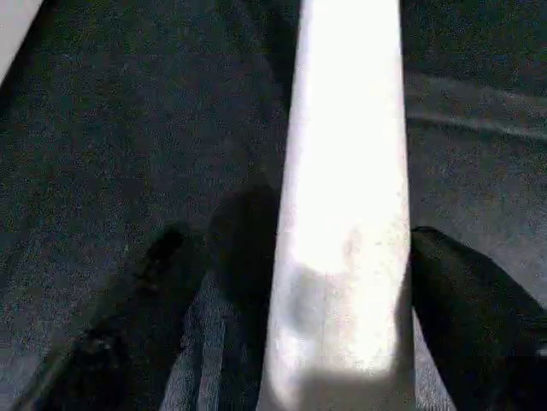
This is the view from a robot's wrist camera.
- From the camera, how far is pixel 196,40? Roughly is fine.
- about 18 cm
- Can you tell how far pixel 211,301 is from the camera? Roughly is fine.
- about 15 cm
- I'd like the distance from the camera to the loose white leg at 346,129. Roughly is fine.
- about 9 cm
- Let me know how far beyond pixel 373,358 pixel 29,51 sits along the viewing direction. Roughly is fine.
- about 10 cm
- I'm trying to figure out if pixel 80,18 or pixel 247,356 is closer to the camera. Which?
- pixel 247,356
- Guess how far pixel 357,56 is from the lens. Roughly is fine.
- about 9 cm
